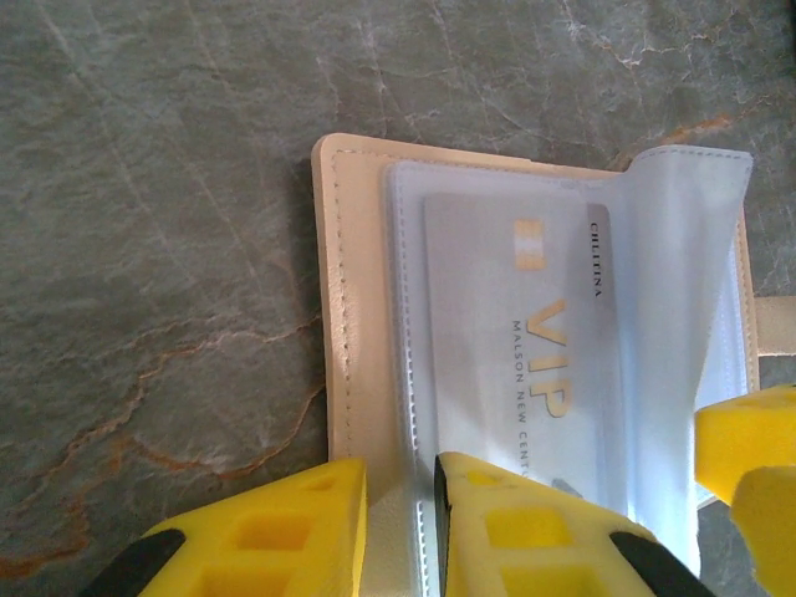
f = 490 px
Tap the credit card near [522, 323] on its left side, camera view. Does the credit card near [522, 323] end up farther or closer, relative to the beige wallet near [355, 312]? -> farther
To move the credit card near [522, 323] onto the spot of the beige wallet near [355, 312] by the shortest path, which way does it go in the image, right or left? -> left
